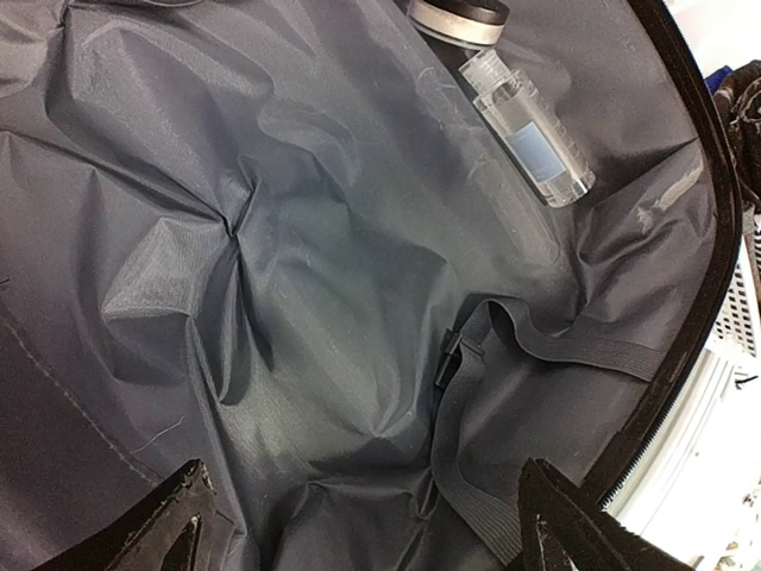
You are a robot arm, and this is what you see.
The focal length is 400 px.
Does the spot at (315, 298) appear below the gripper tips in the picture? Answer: No.
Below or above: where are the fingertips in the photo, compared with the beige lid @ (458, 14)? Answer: The fingertips appear below the beige lid @ (458, 14) in the photo.
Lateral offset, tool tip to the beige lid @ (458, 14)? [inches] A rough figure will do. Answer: I'd say 2 inches right.
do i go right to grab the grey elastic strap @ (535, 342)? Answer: Yes.
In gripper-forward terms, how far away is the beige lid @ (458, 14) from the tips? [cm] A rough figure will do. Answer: About 18 centimeters along the axis.
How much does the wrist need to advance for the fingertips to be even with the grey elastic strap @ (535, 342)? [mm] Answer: That'd be 133 millimeters.
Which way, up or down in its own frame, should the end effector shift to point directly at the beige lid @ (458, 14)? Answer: In the gripper's frame, the vertical direction toward the beige lid @ (458, 14) is up.
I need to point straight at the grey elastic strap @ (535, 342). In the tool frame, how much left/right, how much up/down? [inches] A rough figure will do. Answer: Move the gripper 4 inches right and 2 inches down.
